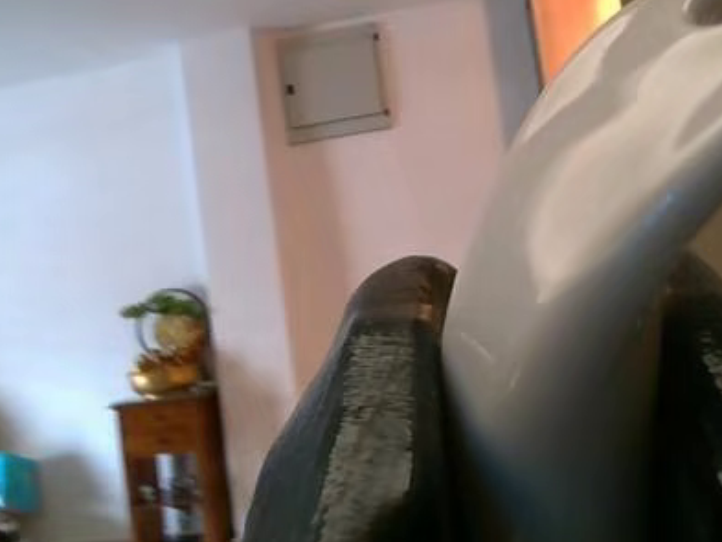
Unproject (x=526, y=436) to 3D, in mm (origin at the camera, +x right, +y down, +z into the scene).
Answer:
(14, 14, 62)

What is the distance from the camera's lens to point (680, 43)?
6.4cm

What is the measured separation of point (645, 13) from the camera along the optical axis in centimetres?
6.9

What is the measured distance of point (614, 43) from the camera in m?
0.069

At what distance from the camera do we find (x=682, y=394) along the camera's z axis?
0.060 meters

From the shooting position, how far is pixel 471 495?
67 mm

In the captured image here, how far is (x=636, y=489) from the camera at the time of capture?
0.209 ft

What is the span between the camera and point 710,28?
2.50 inches

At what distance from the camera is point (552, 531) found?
6.6cm

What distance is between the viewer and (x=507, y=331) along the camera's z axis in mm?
60
